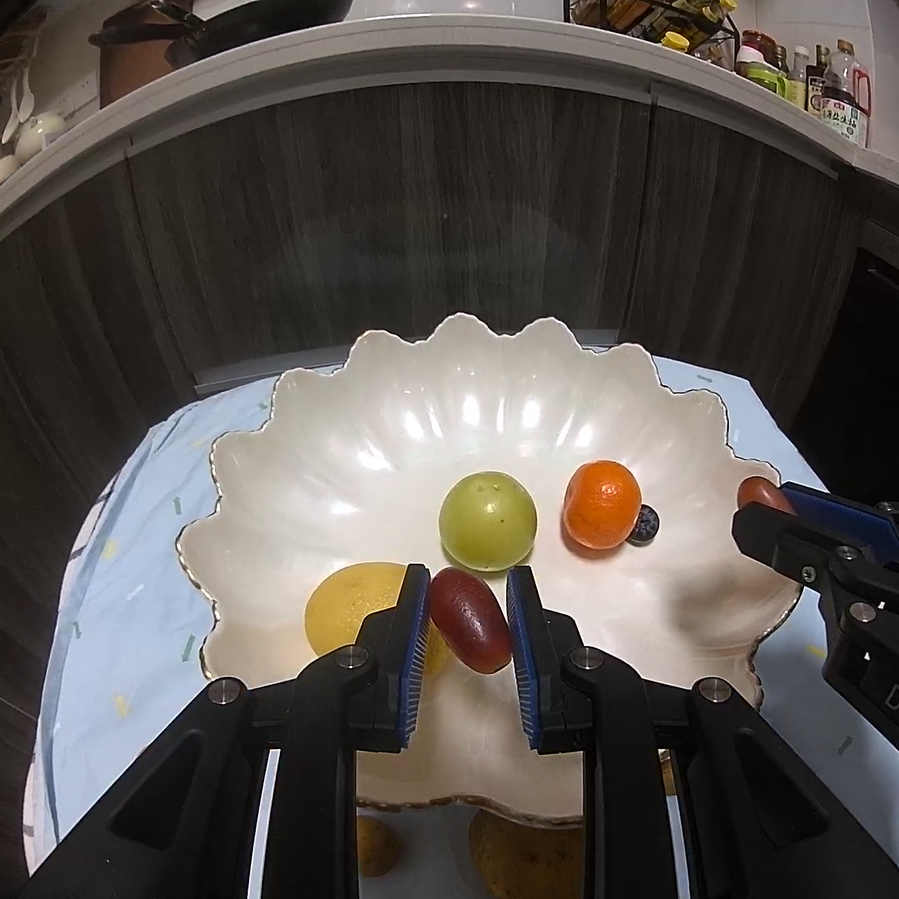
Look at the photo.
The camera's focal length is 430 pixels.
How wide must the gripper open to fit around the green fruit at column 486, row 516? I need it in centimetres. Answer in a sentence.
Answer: In reality, the green fruit at column 486, row 516 is 4.5 centimetres wide.
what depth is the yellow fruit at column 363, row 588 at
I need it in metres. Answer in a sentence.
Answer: The range from the camera to the yellow fruit at column 363, row 588 is 0.148 metres.
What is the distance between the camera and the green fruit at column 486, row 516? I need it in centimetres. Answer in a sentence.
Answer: From the viewpoint of this photo, the green fruit at column 486, row 516 is 19.0 centimetres away.
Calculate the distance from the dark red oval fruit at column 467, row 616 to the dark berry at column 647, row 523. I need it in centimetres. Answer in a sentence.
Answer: The distance separating the dark red oval fruit at column 467, row 616 and the dark berry at column 647, row 523 is roughly 14.4 centimetres.
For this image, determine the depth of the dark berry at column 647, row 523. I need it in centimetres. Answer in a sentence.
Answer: The dark berry at column 647, row 523 has a depth from the camera of 21.4 centimetres.
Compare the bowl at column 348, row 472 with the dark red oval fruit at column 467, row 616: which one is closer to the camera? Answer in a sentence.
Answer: The nearer to the camera, of the bowl at column 348, row 472 and the dark red oval fruit at column 467, row 616, is the dark red oval fruit.
